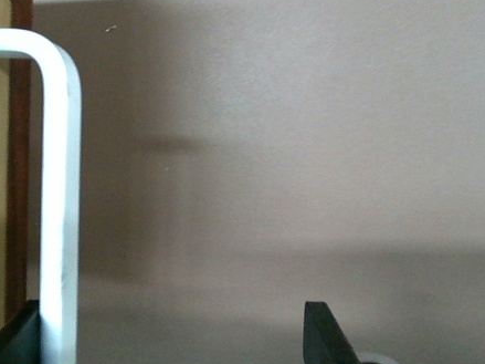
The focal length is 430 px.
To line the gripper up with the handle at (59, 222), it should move 1.4 in left and 1.7 in up.
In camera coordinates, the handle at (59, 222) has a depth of 5.2 in.
